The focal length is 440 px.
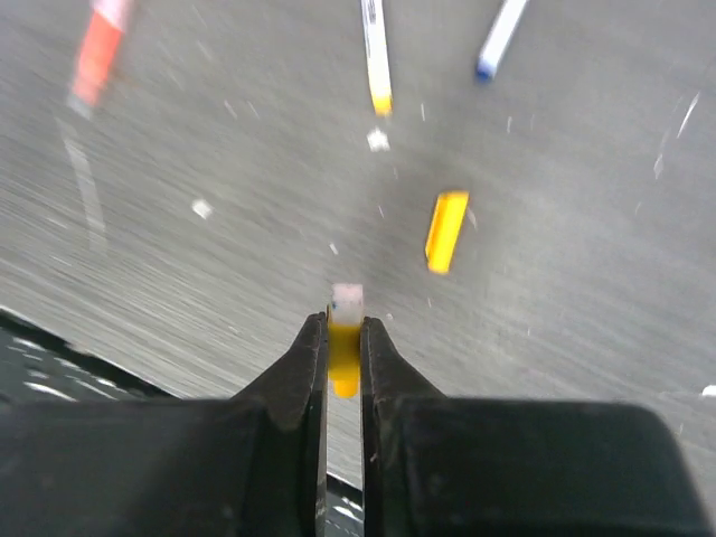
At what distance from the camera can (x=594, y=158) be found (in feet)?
0.731

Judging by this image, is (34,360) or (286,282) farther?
(34,360)

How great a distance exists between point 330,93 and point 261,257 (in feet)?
0.320

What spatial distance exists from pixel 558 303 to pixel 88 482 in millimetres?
244

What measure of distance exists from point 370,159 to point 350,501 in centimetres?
20.6

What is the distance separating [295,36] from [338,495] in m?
0.266

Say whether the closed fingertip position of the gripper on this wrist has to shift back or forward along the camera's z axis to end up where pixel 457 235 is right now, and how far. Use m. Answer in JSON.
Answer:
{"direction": "forward", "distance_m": 0.079}

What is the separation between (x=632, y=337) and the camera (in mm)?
235

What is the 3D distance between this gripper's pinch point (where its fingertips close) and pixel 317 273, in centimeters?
10.3

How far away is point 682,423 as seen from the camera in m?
0.239

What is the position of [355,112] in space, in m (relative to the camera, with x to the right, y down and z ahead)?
(0.002, -0.086, 0.233)

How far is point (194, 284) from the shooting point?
0.850 ft

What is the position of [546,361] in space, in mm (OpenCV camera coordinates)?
(108, 49, 242)

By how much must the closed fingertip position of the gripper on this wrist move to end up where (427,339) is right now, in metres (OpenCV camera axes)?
(0.045, 0.019, 0.099)

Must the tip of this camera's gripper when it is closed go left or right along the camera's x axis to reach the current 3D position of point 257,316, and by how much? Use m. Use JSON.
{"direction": "left", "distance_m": 0.053}

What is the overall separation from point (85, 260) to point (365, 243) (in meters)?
0.171

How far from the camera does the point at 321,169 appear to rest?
9.43 inches

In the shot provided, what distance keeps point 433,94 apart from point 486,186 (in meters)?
0.055

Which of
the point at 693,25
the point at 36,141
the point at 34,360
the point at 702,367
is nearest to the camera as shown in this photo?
the point at 693,25

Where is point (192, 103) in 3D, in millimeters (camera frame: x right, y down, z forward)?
(-88, -94, 242)

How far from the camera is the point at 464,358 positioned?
24.7 centimetres

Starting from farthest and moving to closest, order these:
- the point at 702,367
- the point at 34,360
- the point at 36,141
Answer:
the point at 34,360 → the point at 36,141 → the point at 702,367

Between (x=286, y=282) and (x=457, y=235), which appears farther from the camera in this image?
(x=286, y=282)

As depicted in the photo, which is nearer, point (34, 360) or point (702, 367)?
point (702, 367)

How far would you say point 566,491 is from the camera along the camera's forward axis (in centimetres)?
3.0

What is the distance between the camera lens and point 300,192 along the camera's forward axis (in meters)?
0.243

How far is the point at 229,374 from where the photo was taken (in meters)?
0.266
